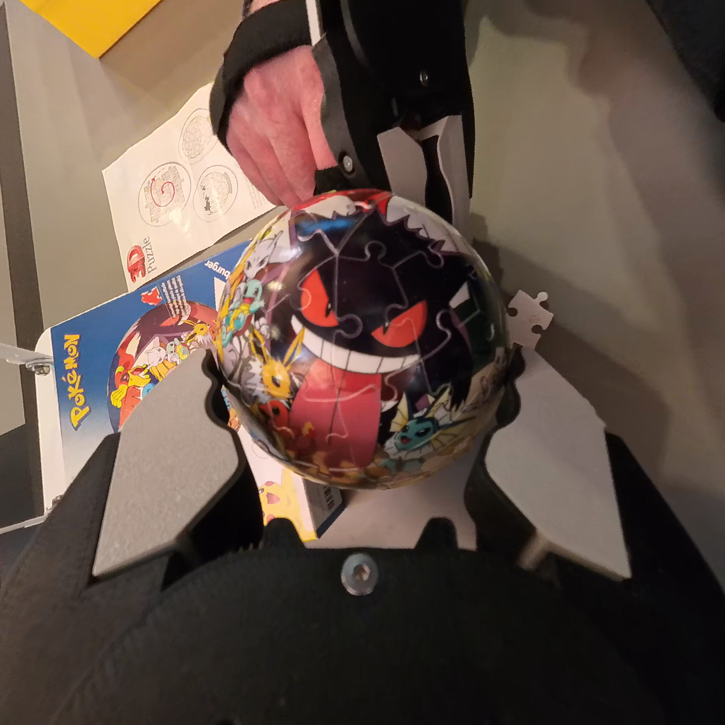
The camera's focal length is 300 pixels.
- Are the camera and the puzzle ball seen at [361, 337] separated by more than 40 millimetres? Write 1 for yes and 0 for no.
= 1
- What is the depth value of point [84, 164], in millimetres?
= 334
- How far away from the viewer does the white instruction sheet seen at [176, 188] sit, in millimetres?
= 289
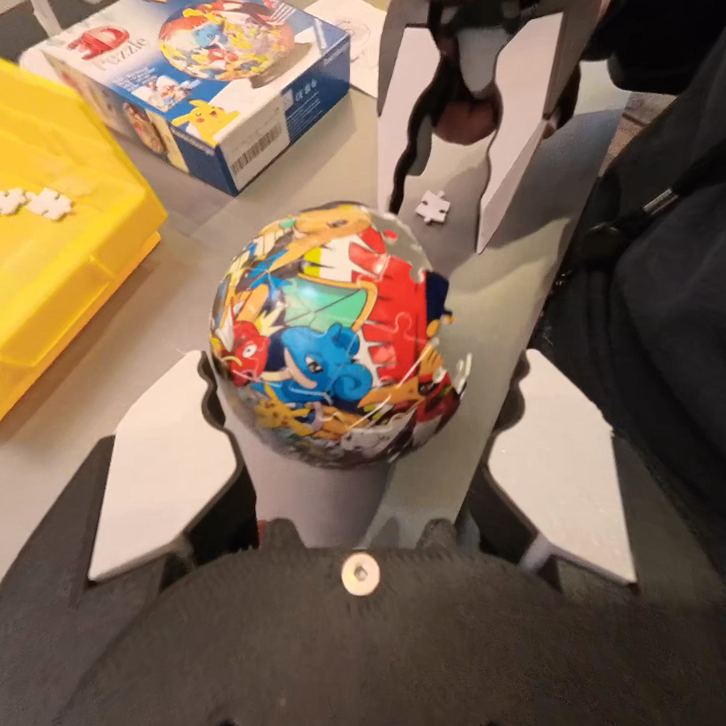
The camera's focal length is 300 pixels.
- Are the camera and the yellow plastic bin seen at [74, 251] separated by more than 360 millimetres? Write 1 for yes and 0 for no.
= 0
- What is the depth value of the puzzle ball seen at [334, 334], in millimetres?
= 98
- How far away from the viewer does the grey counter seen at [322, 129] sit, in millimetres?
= 314
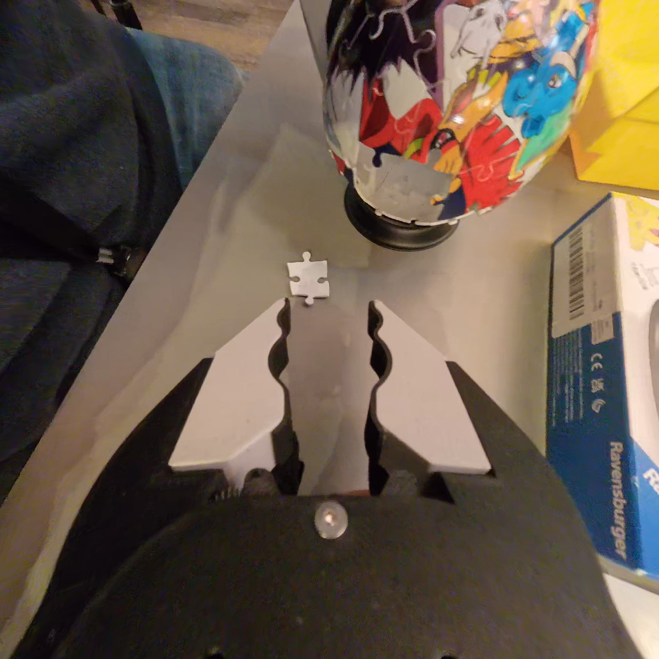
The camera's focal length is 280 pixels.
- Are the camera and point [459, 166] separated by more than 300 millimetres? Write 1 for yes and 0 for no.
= 0
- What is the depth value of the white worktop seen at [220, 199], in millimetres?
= 216
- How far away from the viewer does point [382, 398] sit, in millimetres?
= 79
